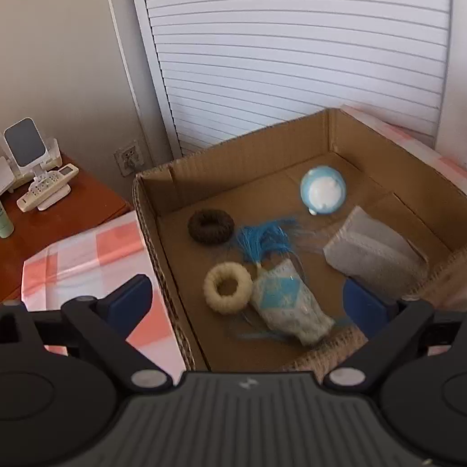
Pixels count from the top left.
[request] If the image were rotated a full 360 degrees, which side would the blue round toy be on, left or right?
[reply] right
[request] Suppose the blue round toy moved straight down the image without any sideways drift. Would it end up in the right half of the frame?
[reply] yes
